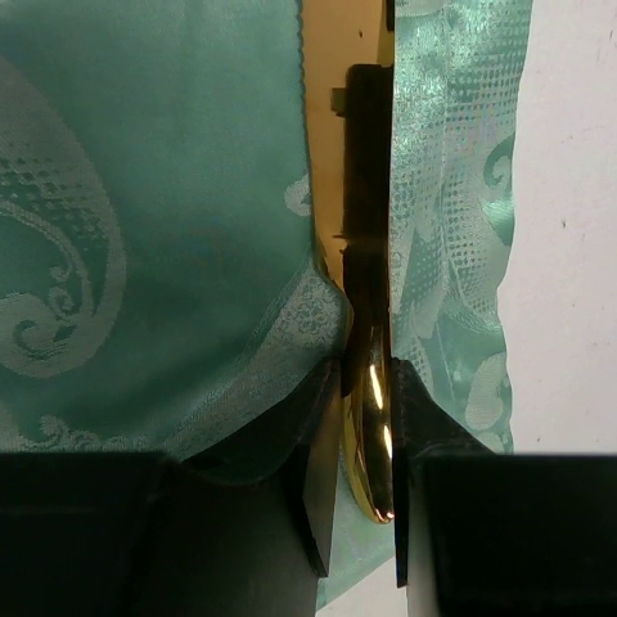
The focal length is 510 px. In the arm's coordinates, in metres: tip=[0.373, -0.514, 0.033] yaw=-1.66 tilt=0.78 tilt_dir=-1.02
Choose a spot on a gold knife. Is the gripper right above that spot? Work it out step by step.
Gold knife: pixel (373, 426)
Going straight down, the gripper lands at: (366, 370)
Gap right in the picture ≈ -0.002 m
Gap up in the picture ≈ -0.016 m
Picture right, in the arm's axes = (cos(yaw), sin(yaw)) = (cos(-1.66), sin(-1.66)) = (-0.089, -0.996)
Picture up, in the arm's axes = (-sin(yaw), cos(yaw)) = (0.996, -0.089)
Move = gap right × picture right + gap up × picture up = -0.002 × (-0.089, -0.996) + (-0.016) × (0.996, -0.089) = (-0.016, 0.003) m
Goal = tip + move = (0.373, -0.514) + (-0.016, 0.003) = (0.357, -0.511) m
Length of the move = √((-0.016)² + 0.003²) = 0.016 m
Lined up (within 0.02 m)? 0.016 < 0.02, so yes
